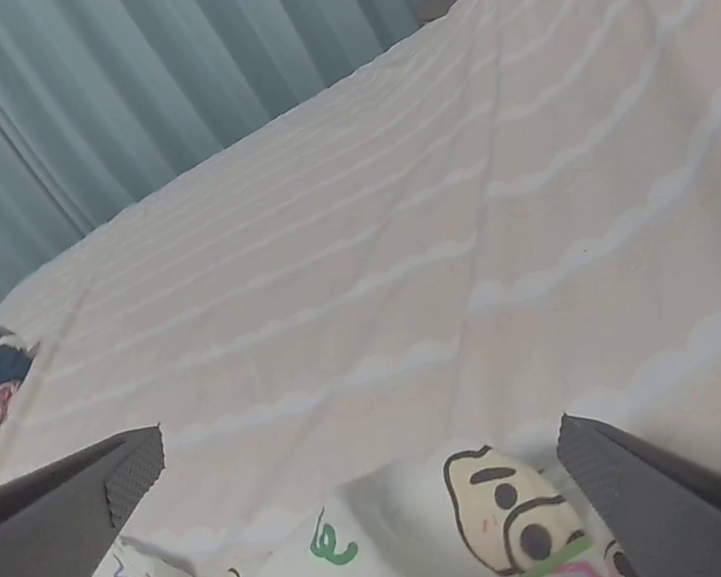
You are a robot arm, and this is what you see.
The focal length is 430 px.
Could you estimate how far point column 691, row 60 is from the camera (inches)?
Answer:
7.0
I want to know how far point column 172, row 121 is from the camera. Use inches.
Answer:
48.0
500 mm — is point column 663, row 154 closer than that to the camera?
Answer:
yes
